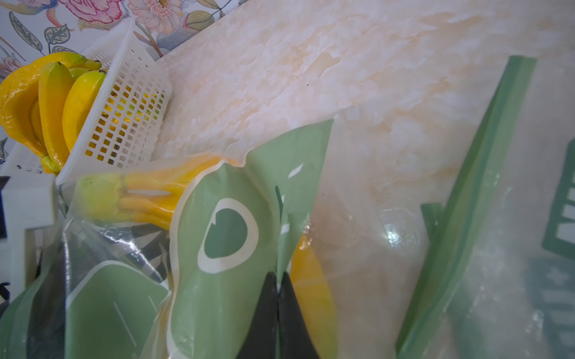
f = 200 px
Query: Report the depth difference of the surface at column 267, row 70 with respect to the surface at column 324, row 53. Tell me briefly.
Result: Just about 0.038 metres.
Query: Would you say the table at column 310, row 78 is behind the surface at column 402, row 115, depth-wise, from the camera's view?
Result: Yes.
Query: Is the surface at column 461, row 274 further back in the scene than the surface at column 67, row 60?
Result: No.
Query: What is the depth value of the surface at column 421, row 295? Tell me briefly.
Result: It's 0.133 metres away.
Query: I'd like to know the distance between the table at column 310, row 78 and the surface at column 67, row 60. Tell me briefly.
Result: ~0.385 metres
Query: What depth would a depth sensor at the camera report for the surface at column 477, row 335? Tell me briefly.
Result: The depth is 0.117 metres.
Query: Please give distance of the surface at column 267, row 70 from the surface at column 461, row 274. Tell me briefly.
Result: It comes to 0.281 metres.
